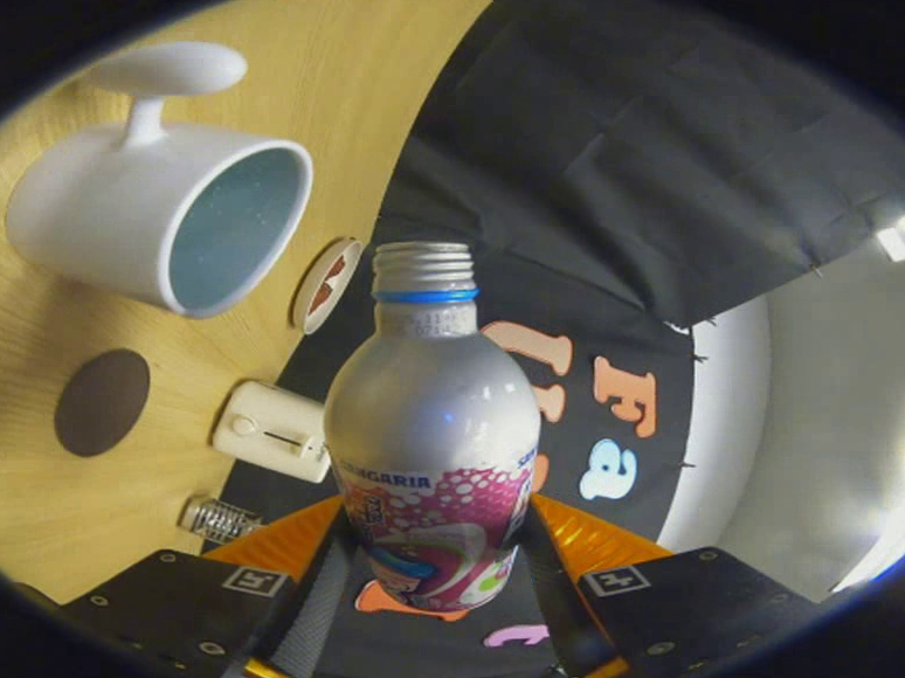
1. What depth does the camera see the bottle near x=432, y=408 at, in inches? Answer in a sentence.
The camera is separated from the bottle near x=432, y=408 by 3.6 in.
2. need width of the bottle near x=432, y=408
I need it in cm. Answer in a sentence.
Measured across, the bottle near x=432, y=408 comes to 6.0 cm.
